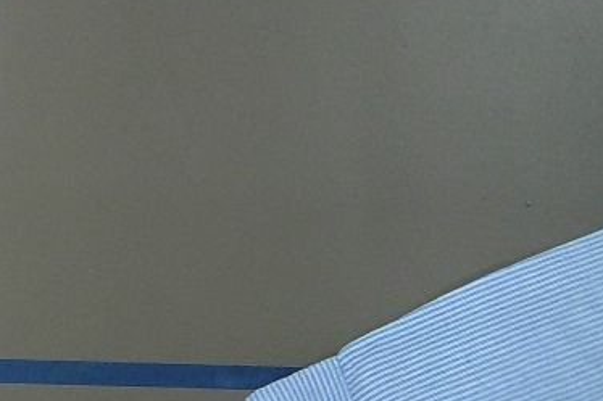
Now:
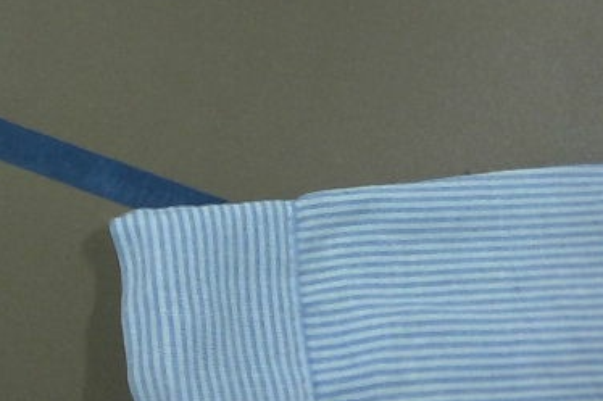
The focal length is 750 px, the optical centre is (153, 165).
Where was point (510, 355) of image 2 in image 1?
out of view
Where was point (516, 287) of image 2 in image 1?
[466, 363]
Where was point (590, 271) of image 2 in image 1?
[504, 338]
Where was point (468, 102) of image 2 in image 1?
[411, 256]
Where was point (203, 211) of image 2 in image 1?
[290, 379]
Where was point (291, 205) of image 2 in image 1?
[335, 359]
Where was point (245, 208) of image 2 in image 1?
[311, 369]
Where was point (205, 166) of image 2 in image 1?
[277, 351]
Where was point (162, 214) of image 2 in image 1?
[269, 389]
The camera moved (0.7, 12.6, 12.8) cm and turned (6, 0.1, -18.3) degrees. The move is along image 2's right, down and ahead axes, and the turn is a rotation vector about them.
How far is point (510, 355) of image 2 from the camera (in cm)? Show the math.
In image 1: out of view, so can't triangulate
Estimated depth ≈ 17.5 cm
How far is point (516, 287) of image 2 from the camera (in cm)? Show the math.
In image 1: (466, 363)
Lens distortion: small
Corrected for the turn = (466, 363) rotated by (-6, -0.1, 18.3) degrees = (383, 542)
Parallax in y = 542 - 287 = 255 px
Pixels from centre = 542 - 165 = 377 px
Depth = (focal length * move down - pixels from centre * move ahead) / parallax = (750 * 12.6 - 377 * 12.8) / 255 = (9450 - 4825.6) / 255 = 4624.4 / 255 = 18.1 cm
